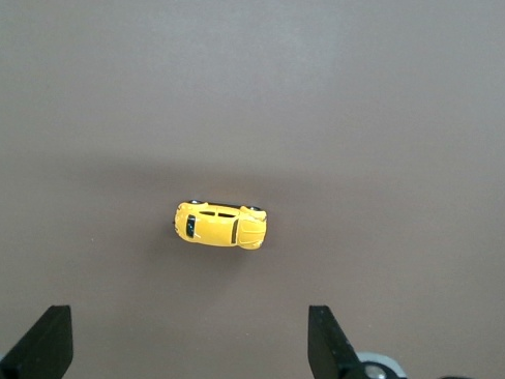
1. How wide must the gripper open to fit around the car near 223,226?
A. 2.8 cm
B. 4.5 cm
B. 4.5 cm
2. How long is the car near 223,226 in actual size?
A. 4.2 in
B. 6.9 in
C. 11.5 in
A. 4.2 in
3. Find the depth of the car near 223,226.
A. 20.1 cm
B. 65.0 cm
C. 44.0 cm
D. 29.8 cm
C. 44.0 cm
